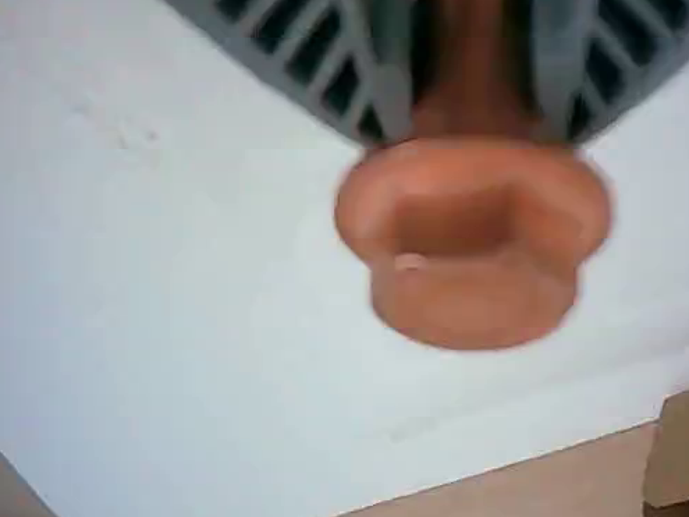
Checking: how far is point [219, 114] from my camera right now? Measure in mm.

291 millimetres

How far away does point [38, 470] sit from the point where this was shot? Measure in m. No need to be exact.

0.24 metres

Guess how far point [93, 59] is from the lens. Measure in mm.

282 millimetres

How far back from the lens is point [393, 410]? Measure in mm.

310 millimetres

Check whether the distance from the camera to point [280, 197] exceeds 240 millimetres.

yes

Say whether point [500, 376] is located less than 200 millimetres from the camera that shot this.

no

